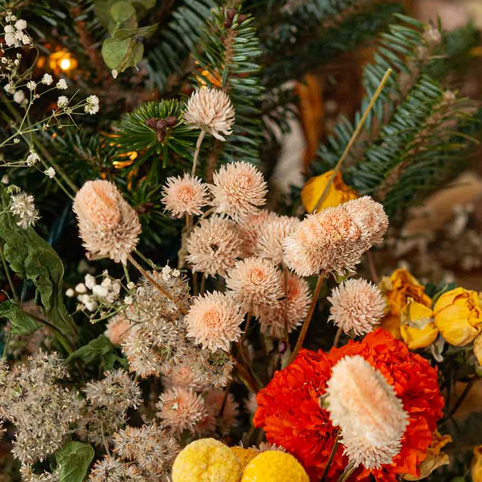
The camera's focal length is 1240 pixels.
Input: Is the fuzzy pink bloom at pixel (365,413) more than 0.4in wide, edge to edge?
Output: yes
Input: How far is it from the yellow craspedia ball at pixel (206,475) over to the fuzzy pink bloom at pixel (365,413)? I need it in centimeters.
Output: 6.4cm
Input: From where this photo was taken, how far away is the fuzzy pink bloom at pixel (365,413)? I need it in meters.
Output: 0.383m
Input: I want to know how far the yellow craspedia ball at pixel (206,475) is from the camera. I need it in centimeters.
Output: 41.3cm
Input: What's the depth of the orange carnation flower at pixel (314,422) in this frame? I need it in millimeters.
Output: 426mm
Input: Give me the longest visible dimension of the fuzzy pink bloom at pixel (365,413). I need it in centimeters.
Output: 3.6cm
